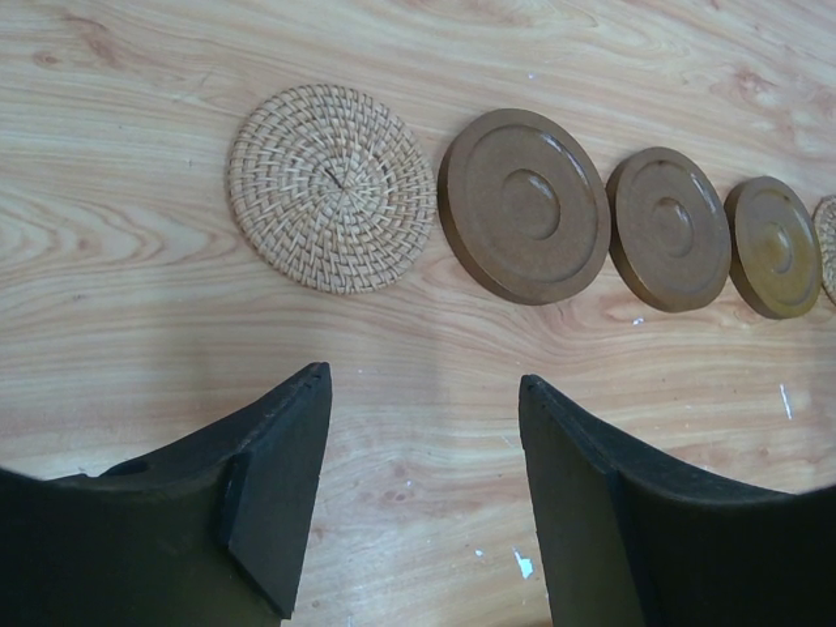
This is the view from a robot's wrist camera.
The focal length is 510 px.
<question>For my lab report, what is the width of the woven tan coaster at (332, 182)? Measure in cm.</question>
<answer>9.6</answer>
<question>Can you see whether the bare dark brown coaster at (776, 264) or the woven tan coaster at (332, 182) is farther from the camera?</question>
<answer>bare dark brown coaster</answer>
